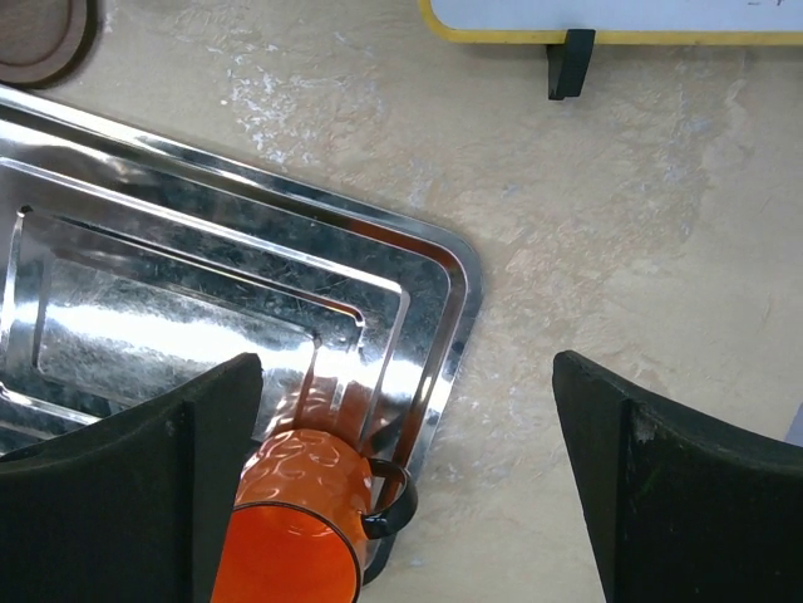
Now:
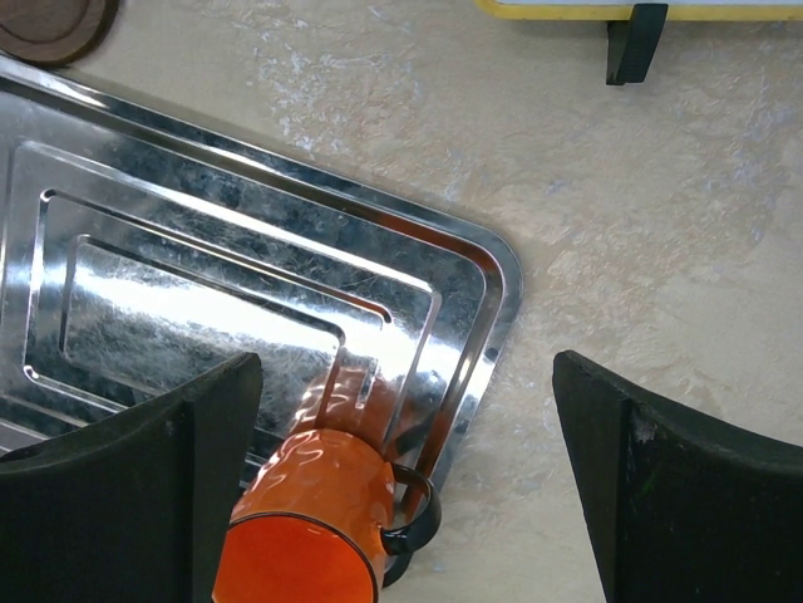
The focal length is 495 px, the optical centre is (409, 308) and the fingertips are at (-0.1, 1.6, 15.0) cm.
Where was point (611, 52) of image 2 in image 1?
[551, 71]
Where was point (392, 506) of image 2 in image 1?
[370, 500]
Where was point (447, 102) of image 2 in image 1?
[408, 117]
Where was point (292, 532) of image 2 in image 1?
[278, 521]
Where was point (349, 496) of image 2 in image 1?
[331, 486]
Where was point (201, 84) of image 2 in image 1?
[177, 103]
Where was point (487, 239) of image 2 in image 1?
[450, 240]
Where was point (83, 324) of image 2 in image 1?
[58, 338]
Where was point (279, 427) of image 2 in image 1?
[257, 431]
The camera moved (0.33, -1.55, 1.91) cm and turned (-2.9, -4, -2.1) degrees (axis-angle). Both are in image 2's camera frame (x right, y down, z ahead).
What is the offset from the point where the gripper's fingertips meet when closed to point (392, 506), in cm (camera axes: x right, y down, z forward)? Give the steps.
Same point in image 1: (370, 500)
Lens distortion: small
Corrected for the turn = (370, 500) rotated by (2.9, 4, 2.1) degrees = (399, 470)
Shift in y = 470 - 506 = -36 px
Pixels from centre = 470 - 308 = 162 px
Depth = (focal length · move down - pixels from centre · move ahead) / shift = (495 · (-1.55) - 162 · 1.91) / (-36) = (-767.25 - 309.42) / (-36) = -1076.67 / (-36) = 29.9 cm
Right of the camera = (x - centre x) · depth / focal length = (392 - 409) · 29.9 / 495 = -1.0 cm
Down from the camera = (y - centre y) · depth / focal length = (506 - 308) · 29.9 / 495 = 12.0 cm
Offset = (right, down, depth) - fingertips = (-1.0, 12.0, 29.9) - (-0.1, 1.6, 15.0) = (-0.9, 10.4, 14.9) cm
Between the fingers? no
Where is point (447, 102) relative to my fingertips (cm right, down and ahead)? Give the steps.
Same point in image 1: (408, 117)
Lens distortion: small
Corrected for the turn = (408, 117) rotated by (2.9, 4, 2.1) degrees = (451, 88)
Shift in y = 88 - 102 = -14 px
Pixels from centre = 88 - 308 = -220 px
Depth = (focal length · move down - pixels from centre · move ahead) / shift = (495 · (-1.55) - (-220) · 1.91) / (-14) = (-767.25 - (-420.2)) / (-14) = -347.05 / (-14) = 24.8 cm
Right of the camera = (x - centre x) · depth / focal length = (447 - 409) · 24.8 / 495 = 1.9 cm
Down from the camera = (y - centre y) · depth / focal length = (102 - 308) · 24.8 / 495 = -10.3 cm
Offset = (right, down, depth) - fingertips = (1.9, -10.3, 24.8) - (-0.1, 1.6, 15.0) = (2.0, -11.9, 9.8) cm
Between the fingers? no
